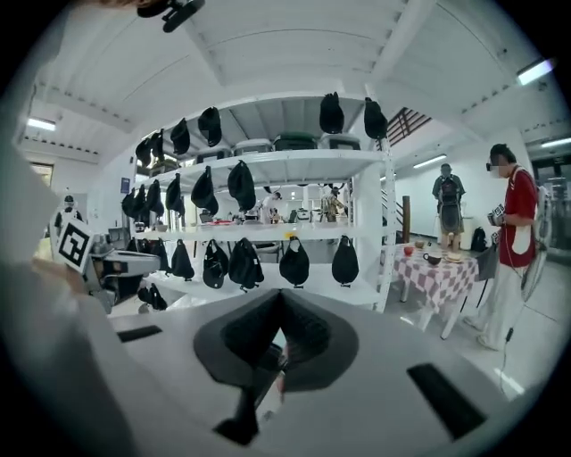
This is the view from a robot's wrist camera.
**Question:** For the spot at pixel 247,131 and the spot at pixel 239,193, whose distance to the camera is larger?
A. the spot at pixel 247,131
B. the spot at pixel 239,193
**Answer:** A

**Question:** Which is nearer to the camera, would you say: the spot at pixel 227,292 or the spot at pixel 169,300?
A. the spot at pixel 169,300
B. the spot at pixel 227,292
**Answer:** B

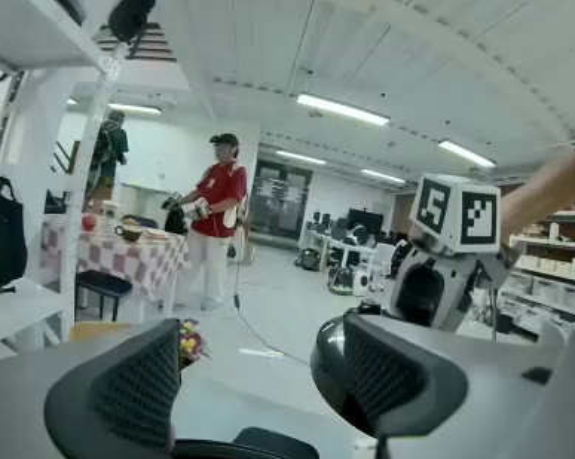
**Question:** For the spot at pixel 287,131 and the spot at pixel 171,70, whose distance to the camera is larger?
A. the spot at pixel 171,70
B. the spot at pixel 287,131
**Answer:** B

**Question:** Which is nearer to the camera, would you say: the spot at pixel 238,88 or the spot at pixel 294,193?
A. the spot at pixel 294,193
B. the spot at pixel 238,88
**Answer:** B

